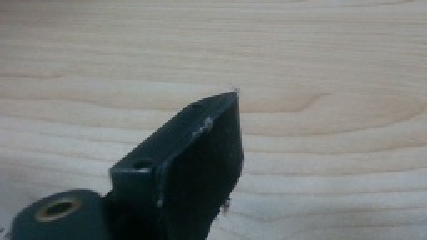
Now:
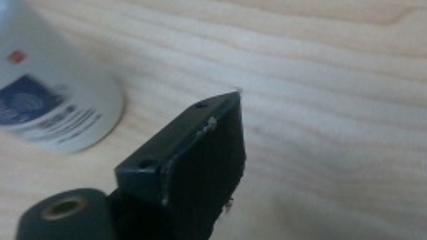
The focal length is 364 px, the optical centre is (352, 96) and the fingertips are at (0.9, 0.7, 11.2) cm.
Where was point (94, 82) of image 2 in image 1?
[4, 199]
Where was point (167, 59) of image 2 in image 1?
[88, 169]
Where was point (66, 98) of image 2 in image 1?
out of view
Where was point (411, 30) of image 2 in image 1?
[319, 113]
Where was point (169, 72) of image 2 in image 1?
[90, 181]
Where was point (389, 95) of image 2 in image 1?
[305, 170]
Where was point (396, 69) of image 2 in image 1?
[309, 146]
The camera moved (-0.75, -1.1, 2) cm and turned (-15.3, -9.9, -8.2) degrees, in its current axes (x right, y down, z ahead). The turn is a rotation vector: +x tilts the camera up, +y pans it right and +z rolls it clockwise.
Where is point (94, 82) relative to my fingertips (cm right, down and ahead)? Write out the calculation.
Match in image 1: (4, 199)
Lens distortion: small
Corrected for the turn = (4, 199) rotated by (15.3, 9.9, 8.2) degrees = (110, 54)
Parallax in y = 54 - 82 = -28 px
Pixels from centre = 54 - 96 = -42 px
Depth = (focal length * move down - pixels from centre * move ahead) / parallax = (364 * (-1.1) - (-42) * 2) / (-28) = (-400.4 - (-84)) / (-28) = -316.4 / (-28) = 11.3 cm
Right of the camera = (x - centre x) * depth / focal length = (94 - 352) * 11.3 / 364 = -8.0 cm
Down from the camera = (y - centre y) * depth / focal length = (82 - 96) * 11.3 / 364 = -0.4 cm
Offset = (right, down, depth) - fingertips = (-8.0, -0.4, 11.3) - (0.9, 0.7, 11.2) = (-8.9, -1.1, 0.1) cm
Would closing now pinch that exact spot? no
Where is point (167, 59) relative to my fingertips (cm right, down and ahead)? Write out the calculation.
Match in image 1: (88, 169)
Lens distortion: small
Corrected for the turn = (88, 169) rotated by (15.3, 9.9, 8.2) degrees = (175, 38)
Parallax in y = 38 - 59 = -21 px
Pixels from centre = 38 - 96 = -58 px
Depth = (focal length * move down - pixels from centre * move ahead) / parallax = (364 * (-1.1) - (-58) * 2) / (-21) = (-400.4 - (-116)) / (-21) = -284.4 / (-21) = 13.5 cm
Right of the camera = (x - centre x) * depth / focal length = (167 - 352) * 13.5 / 364 = -6.9 cm
Down from the camera = (y - centre y) * depth / focal length = (59 - 96) * 13.5 / 364 = -1.4 cm
Offset = (right, down, depth) - fingertips = (-6.9, -1.4, 13.5) - (0.9, 0.7, 11.2) = (-7.8, -2.1, 2.3) cm
Would closing now pinch that exact spot? no
